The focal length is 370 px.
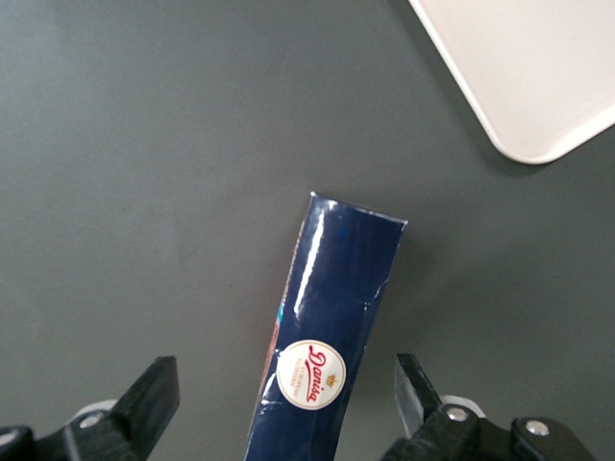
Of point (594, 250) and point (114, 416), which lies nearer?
point (114, 416)

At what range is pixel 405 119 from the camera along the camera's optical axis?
25.6 cm

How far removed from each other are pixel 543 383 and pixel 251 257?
0.242 m

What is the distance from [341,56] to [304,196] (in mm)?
98

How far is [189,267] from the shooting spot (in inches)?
10.70

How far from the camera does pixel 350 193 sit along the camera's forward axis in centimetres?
26.2

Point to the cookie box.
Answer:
(332, 316)

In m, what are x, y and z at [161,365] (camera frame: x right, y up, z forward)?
(-0.055, -0.048, 0.138)

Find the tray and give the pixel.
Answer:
(539, 85)

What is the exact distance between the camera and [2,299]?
0.274 metres

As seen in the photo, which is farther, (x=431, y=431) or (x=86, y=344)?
(x=86, y=344)

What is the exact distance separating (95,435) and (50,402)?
0.814ft

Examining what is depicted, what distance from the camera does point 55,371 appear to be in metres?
0.281

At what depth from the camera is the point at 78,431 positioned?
9.9cm

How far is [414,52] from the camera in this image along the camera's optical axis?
9.85 inches

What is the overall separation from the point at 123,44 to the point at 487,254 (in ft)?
0.958

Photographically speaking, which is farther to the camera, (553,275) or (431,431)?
(553,275)

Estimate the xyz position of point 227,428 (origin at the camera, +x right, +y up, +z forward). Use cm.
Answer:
(-6.5, -15.1, 28.9)

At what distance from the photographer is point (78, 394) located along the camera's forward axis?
0.930 feet
